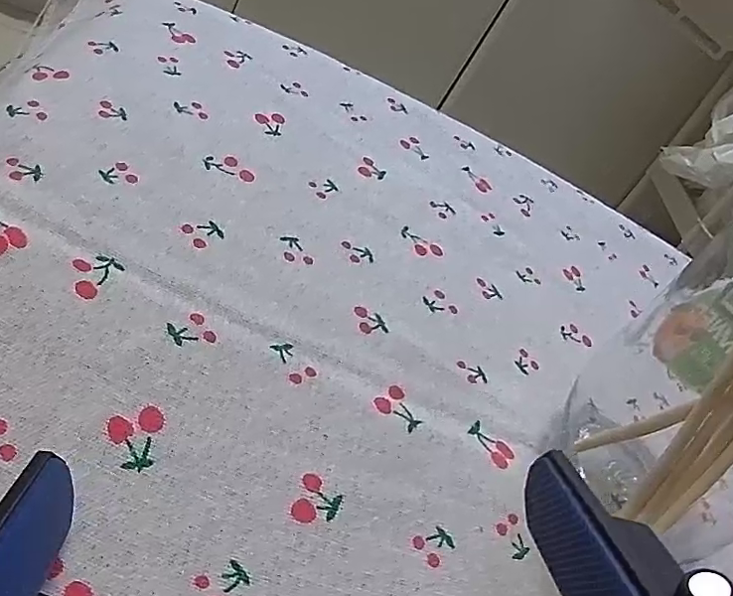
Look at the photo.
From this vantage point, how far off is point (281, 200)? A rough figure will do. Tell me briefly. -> Along the camera's viewing axis, point (281, 200) is 22 cm out.
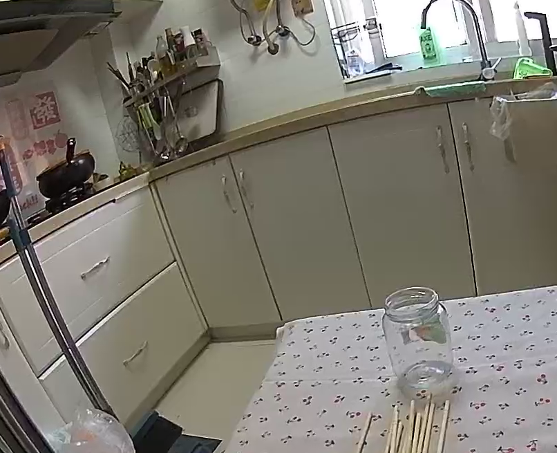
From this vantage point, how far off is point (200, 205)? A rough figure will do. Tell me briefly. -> Along the camera's viewing axis, point (200, 205) is 161 cm out.
